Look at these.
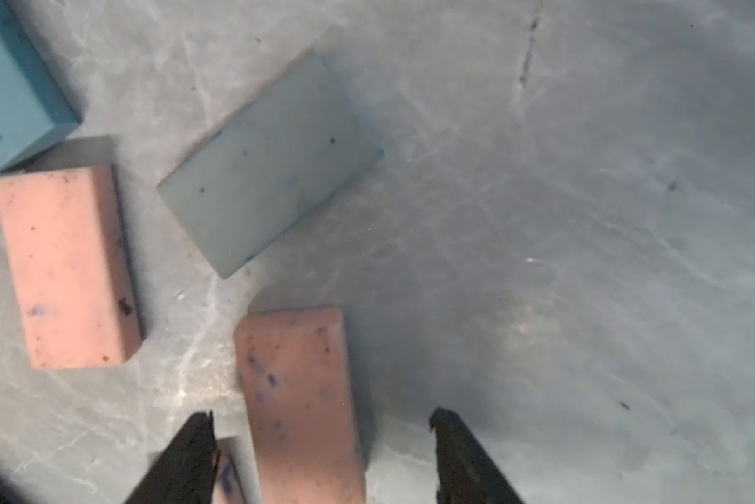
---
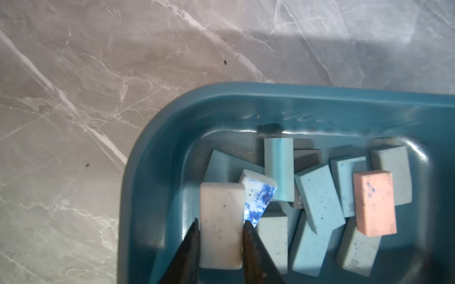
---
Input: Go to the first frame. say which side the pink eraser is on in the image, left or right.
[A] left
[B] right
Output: [A] left
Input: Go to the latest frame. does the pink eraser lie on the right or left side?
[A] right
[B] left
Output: [A] right
